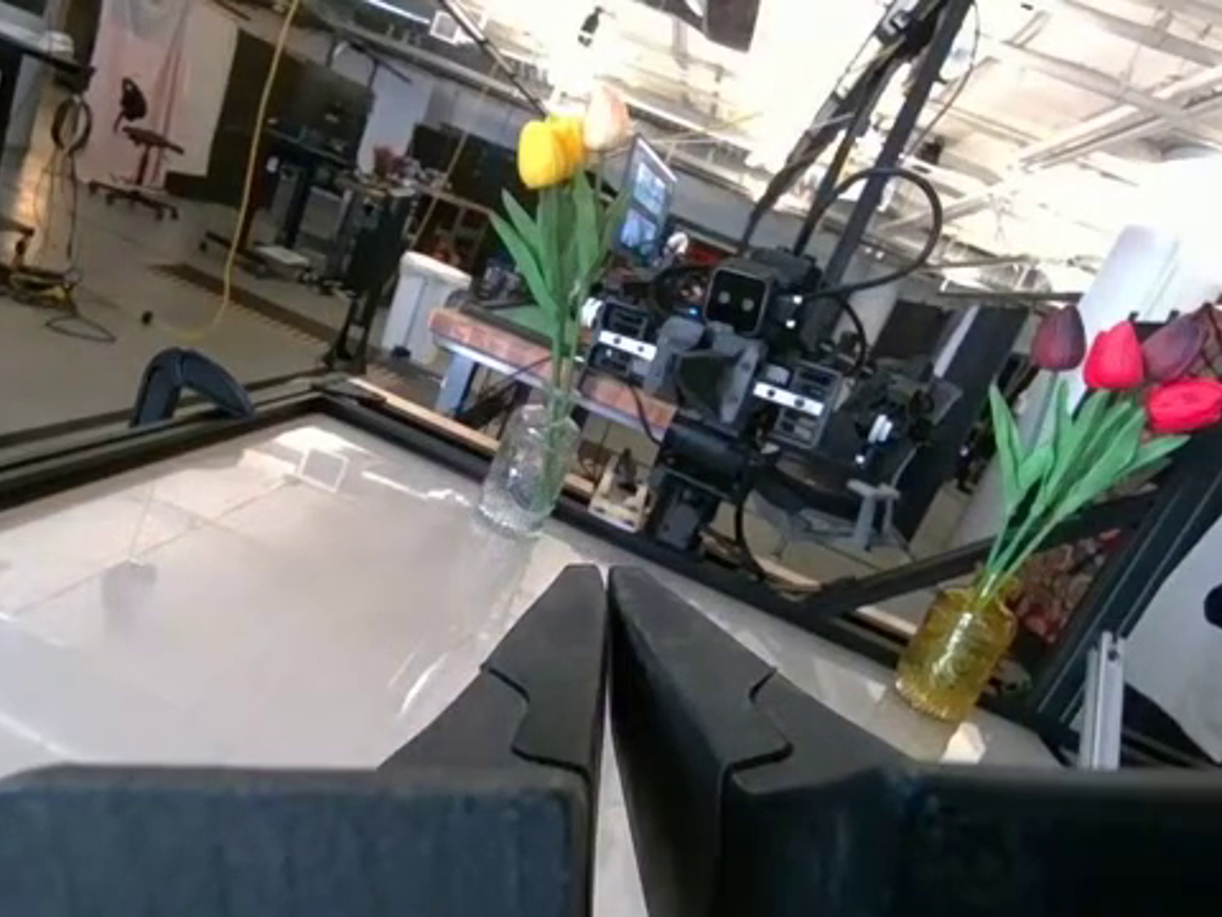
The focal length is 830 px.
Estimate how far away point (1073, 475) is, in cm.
60.8
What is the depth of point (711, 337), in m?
0.604
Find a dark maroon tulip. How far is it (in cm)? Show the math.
Pixel: (1172, 347)
Opposite edges: (1146, 375), (1200, 321)
Span in pixels = sqrt((1200 - 1146)**2 + (375 - 321)**2) = 76 px
Actual span ~ 5.3 cm
Distance = focal length * actual span / span in pixels = 830 * 5.3 / 76 = 57.9 cm
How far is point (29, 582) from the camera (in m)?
0.397
